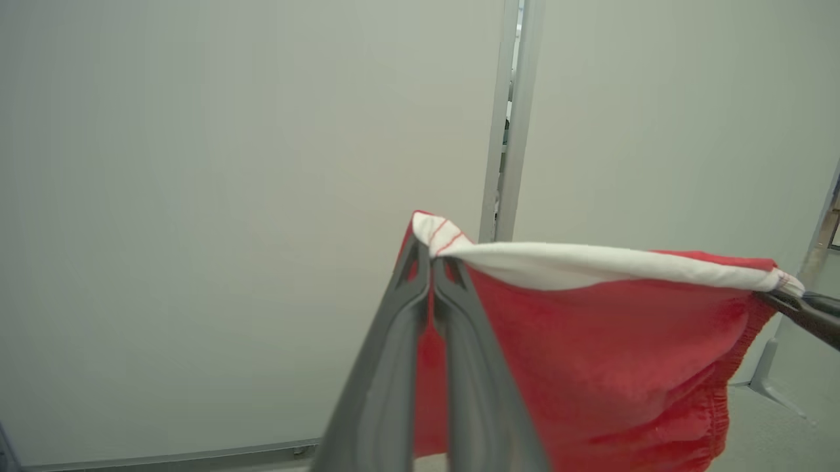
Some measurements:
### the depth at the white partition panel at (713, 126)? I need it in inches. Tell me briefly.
It's roughly 27.9 inches from the lens.

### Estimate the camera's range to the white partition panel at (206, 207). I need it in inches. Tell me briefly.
The camera is 22.0 inches from the white partition panel at (206, 207).

